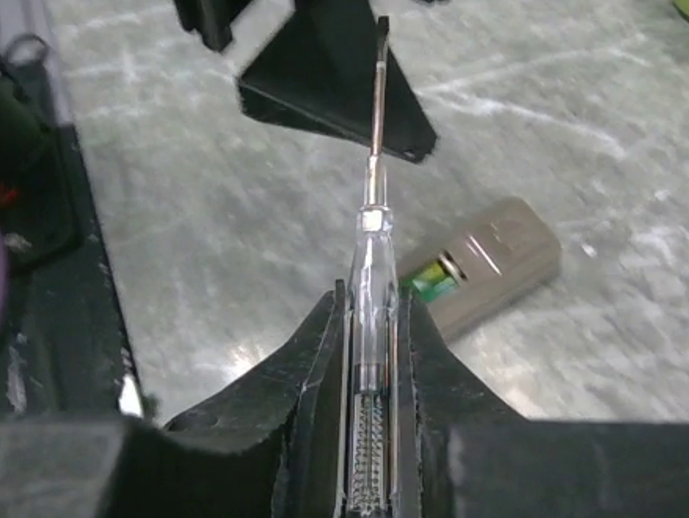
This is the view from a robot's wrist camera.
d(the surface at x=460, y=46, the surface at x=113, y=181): 25.9 cm
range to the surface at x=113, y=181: 43.7 cm
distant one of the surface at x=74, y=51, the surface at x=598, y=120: The surface at x=74, y=51
